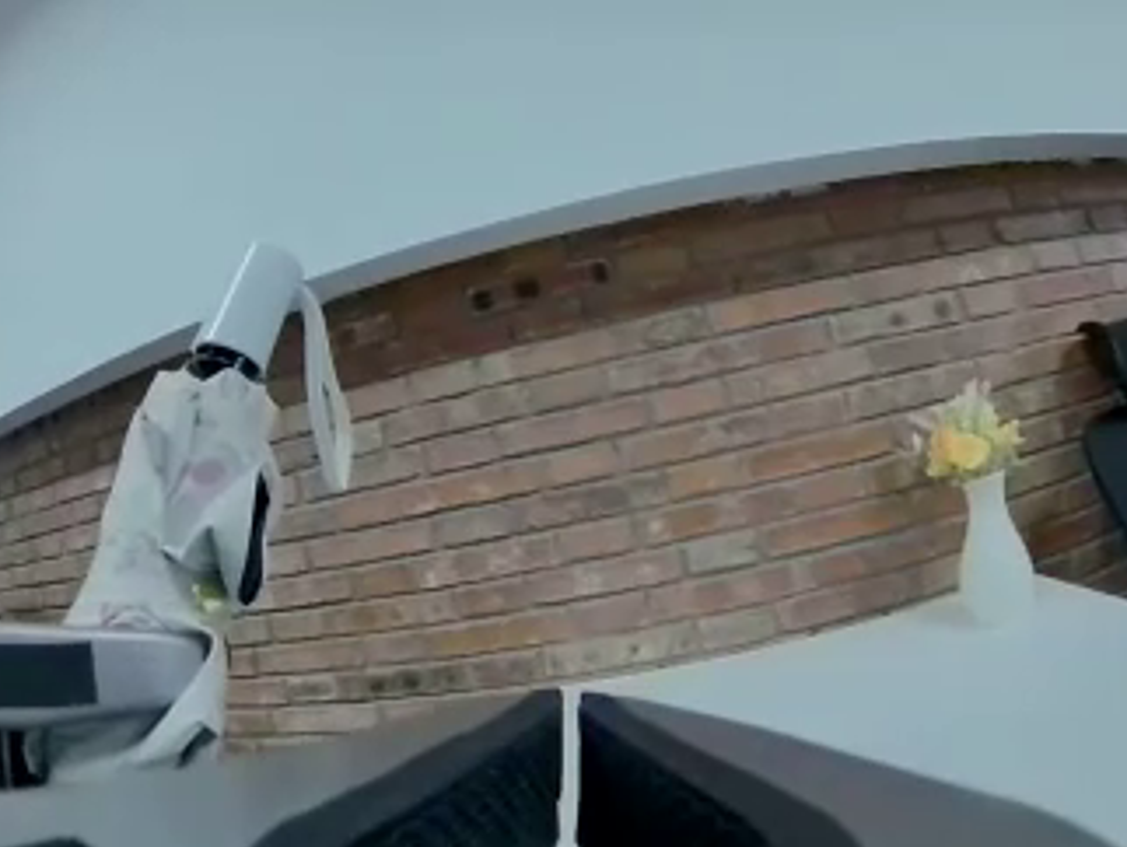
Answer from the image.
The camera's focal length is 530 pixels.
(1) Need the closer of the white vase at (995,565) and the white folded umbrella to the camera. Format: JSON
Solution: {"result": "white folded umbrella"}
